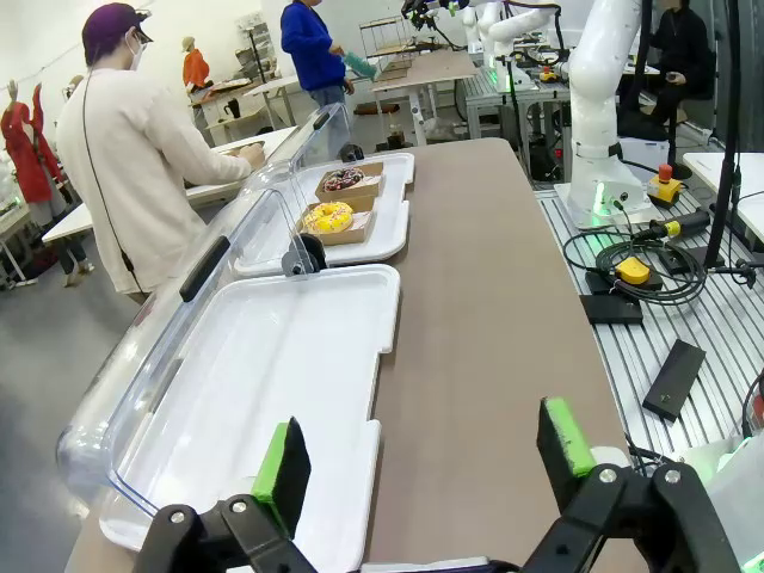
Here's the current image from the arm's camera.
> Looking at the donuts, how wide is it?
Around 9.5 cm.
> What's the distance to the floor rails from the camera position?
Around 59.8 cm.
